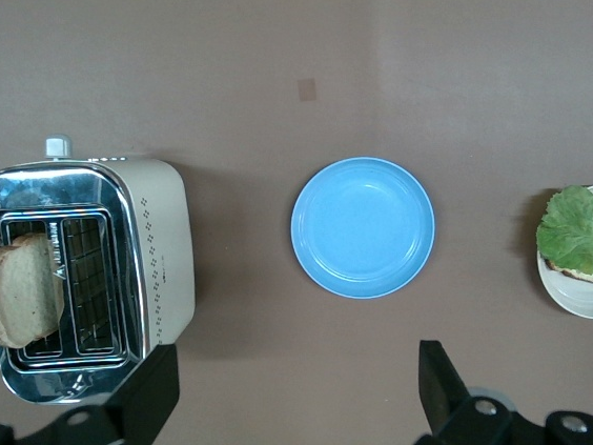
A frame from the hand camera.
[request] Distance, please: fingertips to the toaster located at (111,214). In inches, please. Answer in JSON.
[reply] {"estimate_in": 12.1}
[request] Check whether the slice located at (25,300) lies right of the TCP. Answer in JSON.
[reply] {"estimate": false}
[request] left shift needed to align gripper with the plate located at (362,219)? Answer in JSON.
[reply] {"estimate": false}
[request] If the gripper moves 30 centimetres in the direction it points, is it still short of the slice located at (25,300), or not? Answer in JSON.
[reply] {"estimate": false}
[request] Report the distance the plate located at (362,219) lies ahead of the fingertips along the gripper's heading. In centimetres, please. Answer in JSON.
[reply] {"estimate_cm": 41.5}
